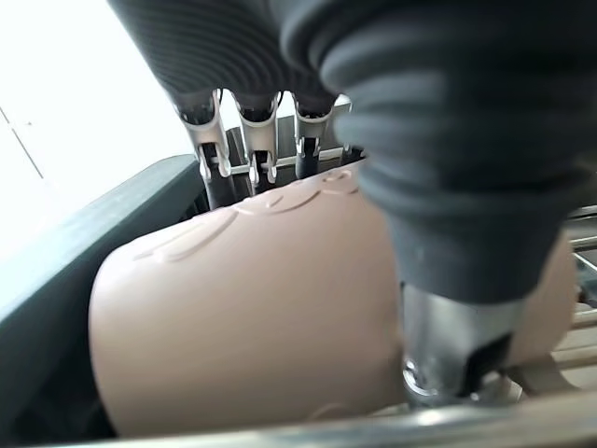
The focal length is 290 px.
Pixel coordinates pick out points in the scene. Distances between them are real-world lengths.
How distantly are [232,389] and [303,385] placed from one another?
0.017 meters

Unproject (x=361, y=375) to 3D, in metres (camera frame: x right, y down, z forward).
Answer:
(0.013, 0.033, 0.070)

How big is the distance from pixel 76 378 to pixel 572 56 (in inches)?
4.66

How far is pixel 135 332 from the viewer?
0.069 m

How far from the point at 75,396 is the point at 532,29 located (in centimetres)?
11.6

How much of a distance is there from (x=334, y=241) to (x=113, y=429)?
0.070 meters

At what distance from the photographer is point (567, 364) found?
11.4cm

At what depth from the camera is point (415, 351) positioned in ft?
0.245

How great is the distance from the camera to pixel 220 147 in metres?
0.131

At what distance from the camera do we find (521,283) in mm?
65

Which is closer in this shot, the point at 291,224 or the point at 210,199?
the point at 291,224

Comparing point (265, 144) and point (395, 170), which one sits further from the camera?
point (265, 144)

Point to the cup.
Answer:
(252, 307)

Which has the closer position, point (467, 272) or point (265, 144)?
point (467, 272)

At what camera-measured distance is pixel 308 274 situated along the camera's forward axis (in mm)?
72

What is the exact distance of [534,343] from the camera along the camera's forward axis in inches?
2.97

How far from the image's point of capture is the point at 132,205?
0.346 ft

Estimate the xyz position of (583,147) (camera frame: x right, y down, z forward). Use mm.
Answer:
(52, -17, 54)
